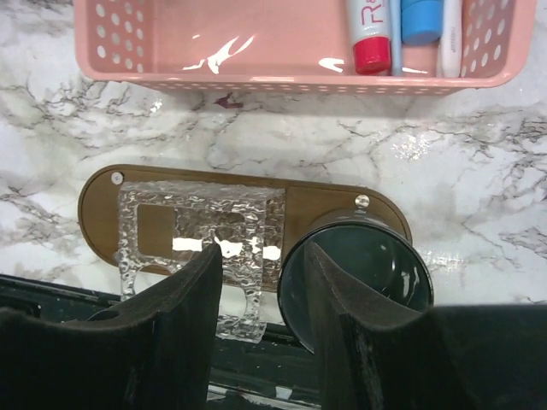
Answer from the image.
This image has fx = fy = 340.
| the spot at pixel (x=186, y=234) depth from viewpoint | 21.6 centimetres. |
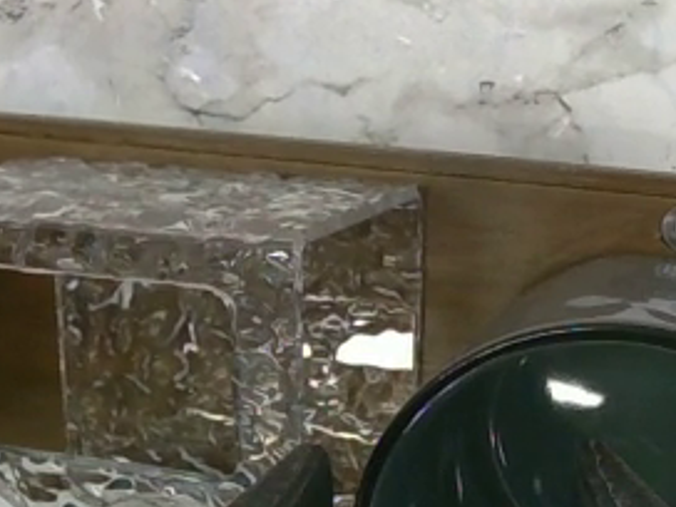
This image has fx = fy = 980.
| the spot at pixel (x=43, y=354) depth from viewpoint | 28.5 centimetres. |
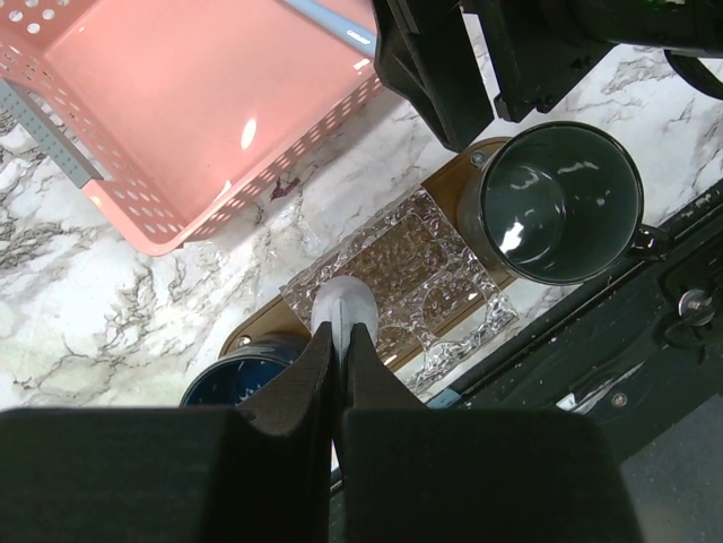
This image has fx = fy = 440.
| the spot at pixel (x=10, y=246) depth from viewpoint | 35.3 centimetres. |
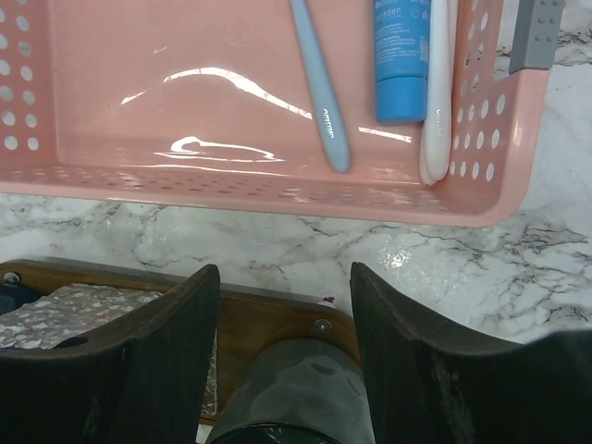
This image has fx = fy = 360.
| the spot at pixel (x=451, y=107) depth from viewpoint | 21.7 centimetres. |
